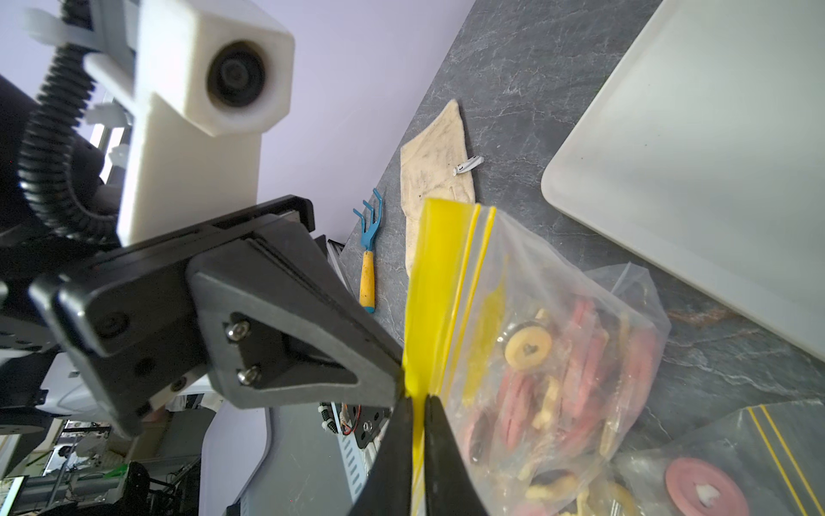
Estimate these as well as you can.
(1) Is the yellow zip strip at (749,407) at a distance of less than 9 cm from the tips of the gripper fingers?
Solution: no
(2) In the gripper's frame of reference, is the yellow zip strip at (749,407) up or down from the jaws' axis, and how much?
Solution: down 6.2 cm
